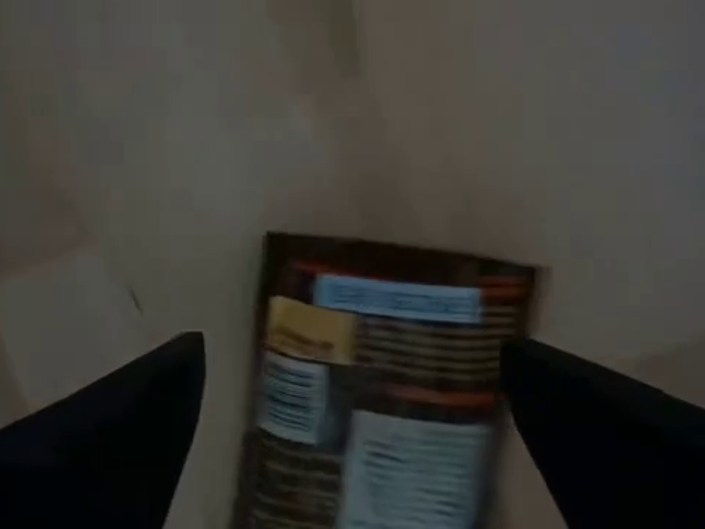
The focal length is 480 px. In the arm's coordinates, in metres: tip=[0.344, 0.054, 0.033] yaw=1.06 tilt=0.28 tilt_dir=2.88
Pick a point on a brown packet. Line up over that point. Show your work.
Brown packet: pixel (385, 390)
Where the gripper would land: (357, 323)
Offset right in the image ≈ 0.008 m
Offset up in the image ≈ -0.021 m
Image right, in the arm's axes = (cos(yaw), sin(yaw)) = (cos(1.06), sin(1.06)) = (0.489, 0.872)
Image up, in the arm's axes = (-sin(yaw), cos(yaw)) = (-0.872, 0.489)
Move = offset right × image right + offset up × image up = 0.008 × (0.489, 0.872) + (-0.021) × (-0.872, 0.489) = (0.022, -0.003) m
Goal = tip + move = (0.344, 0.054) + (0.022, -0.003) = (0.366, 0.051) m
Length of the move = √(0.022² + (-0.003)²) = 0.022 m
Lined up before moving (within 0.02 m)? 0.022 ≥ 0.02, so no
